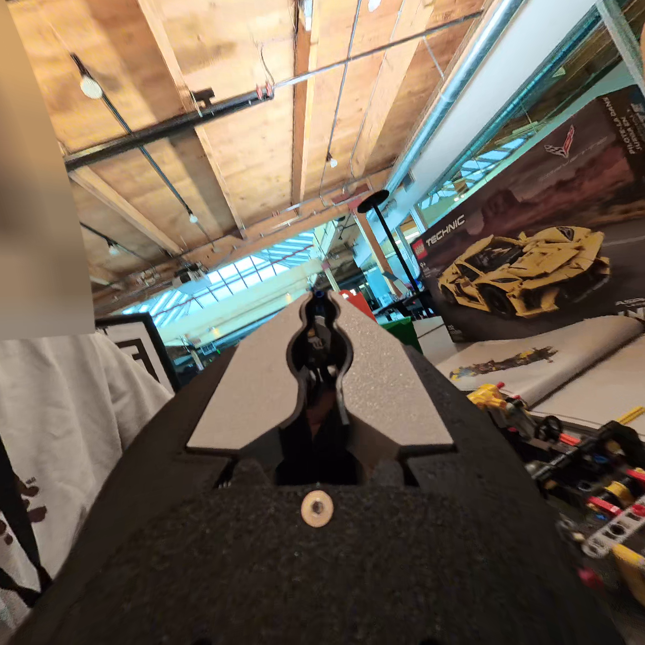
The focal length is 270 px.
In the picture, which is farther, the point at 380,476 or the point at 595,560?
the point at 595,560

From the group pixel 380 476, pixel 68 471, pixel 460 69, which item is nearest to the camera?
pixel 380 476

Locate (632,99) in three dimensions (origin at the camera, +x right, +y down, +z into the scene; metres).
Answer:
(0.330, -0.237, 0.288)

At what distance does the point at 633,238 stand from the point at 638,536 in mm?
324

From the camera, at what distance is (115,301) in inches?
191.34

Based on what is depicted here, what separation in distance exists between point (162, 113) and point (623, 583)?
3.771 meters

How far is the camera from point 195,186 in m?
3.845

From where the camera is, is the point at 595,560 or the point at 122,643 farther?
the point at 595,560

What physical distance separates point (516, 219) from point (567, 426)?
301 millimetres

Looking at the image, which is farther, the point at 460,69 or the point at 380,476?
the point at 460,69

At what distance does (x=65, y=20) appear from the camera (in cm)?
181.4

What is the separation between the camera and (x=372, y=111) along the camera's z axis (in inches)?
154.51

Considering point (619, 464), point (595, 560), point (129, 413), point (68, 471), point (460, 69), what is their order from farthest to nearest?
1. point (460, 69)
2. point (129, 413)
3. point (68, 471)
4. point (619, 464)
5. point (595, 560)

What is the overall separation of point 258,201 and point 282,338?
5293mm

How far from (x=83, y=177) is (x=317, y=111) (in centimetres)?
279.9

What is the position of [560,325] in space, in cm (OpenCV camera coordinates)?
(35.4, 0.4, 40.2)

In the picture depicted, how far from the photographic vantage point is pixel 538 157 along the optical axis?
1.133 ft

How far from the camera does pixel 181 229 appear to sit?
15.007 ft

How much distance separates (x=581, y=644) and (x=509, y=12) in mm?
4034

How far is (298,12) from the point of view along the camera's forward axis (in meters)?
2.386

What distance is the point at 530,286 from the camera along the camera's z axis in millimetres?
419

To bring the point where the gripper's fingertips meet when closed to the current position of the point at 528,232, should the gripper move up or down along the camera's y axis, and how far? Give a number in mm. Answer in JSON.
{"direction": "up", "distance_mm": 114}

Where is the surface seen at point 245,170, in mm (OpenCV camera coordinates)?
(-1134, -2225, 3962)

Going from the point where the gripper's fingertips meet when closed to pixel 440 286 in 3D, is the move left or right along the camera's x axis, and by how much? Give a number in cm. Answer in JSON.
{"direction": "right", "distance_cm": 26.4}

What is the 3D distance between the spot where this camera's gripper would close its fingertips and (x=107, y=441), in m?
0.288

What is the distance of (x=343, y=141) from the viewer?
4.367 meters

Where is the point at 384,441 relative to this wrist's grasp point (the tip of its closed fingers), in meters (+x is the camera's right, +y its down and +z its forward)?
(0.016, 0.044, -0.087)
